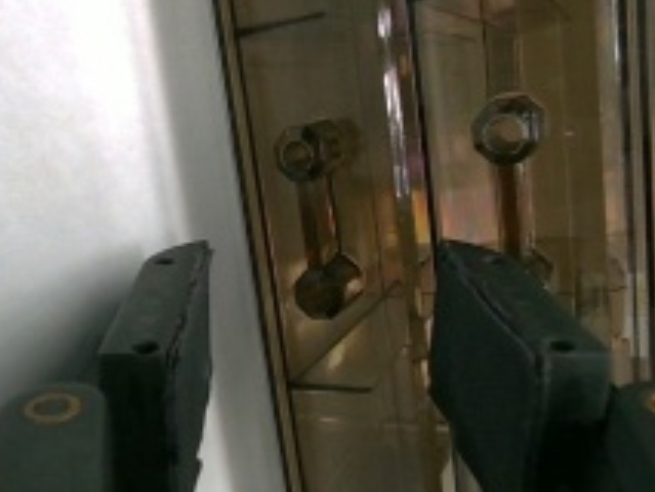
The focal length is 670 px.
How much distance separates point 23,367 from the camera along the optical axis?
0.08 metres

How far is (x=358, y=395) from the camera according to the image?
0.432 ft

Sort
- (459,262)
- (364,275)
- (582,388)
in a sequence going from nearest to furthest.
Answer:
(582,388) → (459,262) → (364,275)

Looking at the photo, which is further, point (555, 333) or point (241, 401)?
point (241, 401)

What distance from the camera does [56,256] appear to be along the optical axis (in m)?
0.09

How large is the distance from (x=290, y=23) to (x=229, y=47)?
0.042ft

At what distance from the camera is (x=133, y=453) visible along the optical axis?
0.218 ft

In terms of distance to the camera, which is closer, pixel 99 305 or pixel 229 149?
pixel 99 305

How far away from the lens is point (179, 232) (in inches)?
4.40

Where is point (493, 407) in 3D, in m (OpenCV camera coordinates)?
(0.019, 0.018, 0.078)

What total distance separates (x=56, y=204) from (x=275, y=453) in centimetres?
7.6

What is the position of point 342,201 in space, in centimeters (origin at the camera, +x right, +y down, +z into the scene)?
(0.2, -0.8, 12.2)

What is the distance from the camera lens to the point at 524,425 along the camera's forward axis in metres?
0.07

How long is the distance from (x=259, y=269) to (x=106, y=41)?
5.3 cm

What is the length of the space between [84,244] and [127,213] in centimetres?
1.0

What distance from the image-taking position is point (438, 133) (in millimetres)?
113

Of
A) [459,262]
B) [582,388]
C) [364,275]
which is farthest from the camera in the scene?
[364,275]

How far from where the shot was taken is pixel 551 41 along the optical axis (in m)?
0.10

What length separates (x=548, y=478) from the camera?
0.235 feet

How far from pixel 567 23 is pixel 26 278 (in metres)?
0.09

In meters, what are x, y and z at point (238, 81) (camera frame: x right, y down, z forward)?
(-0.017, -0.031, 0.124)

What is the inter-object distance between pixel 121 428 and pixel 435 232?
0.222 ft
